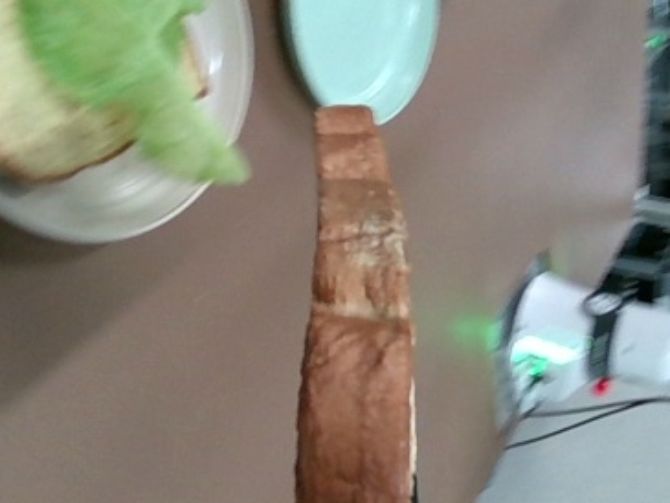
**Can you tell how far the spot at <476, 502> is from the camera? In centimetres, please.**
About 107.9 cm

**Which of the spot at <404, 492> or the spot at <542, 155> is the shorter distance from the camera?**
The spot at <404, 492>

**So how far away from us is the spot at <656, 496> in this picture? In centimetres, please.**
About 101.0 cm

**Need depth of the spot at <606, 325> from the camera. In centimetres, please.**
About 98.8 cm

